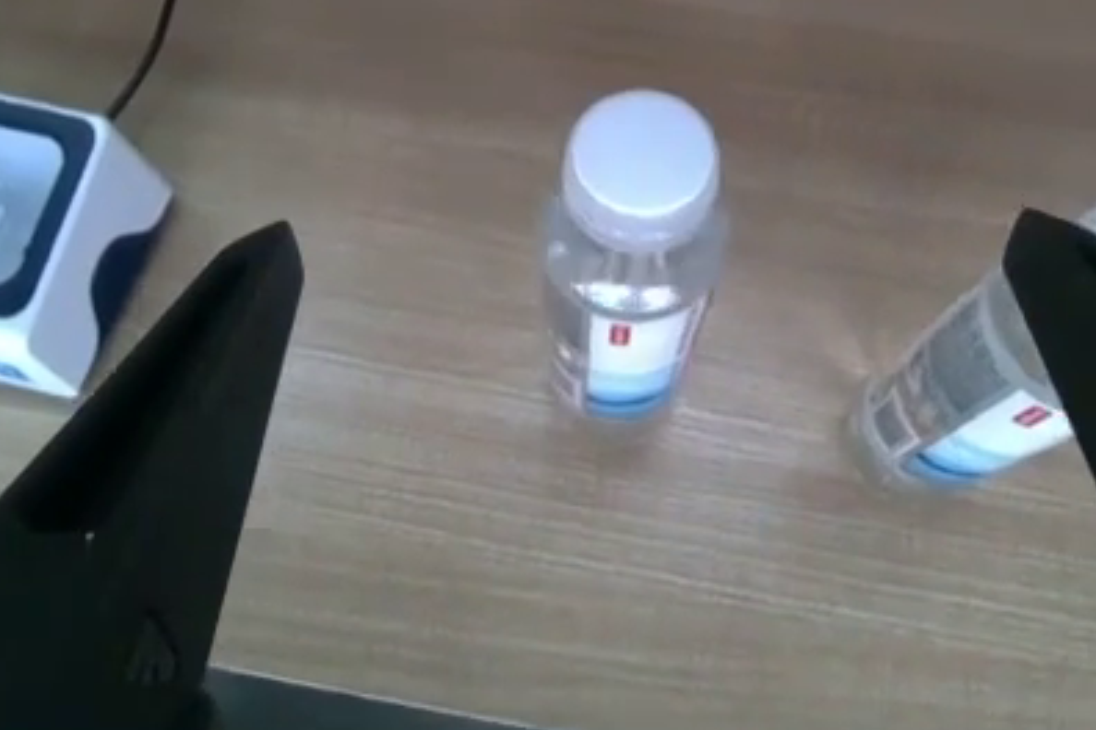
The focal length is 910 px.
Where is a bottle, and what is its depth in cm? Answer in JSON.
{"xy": [632, 214], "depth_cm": 24.9}
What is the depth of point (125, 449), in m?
0.086
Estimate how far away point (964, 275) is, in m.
0.437
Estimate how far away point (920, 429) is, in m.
0.327
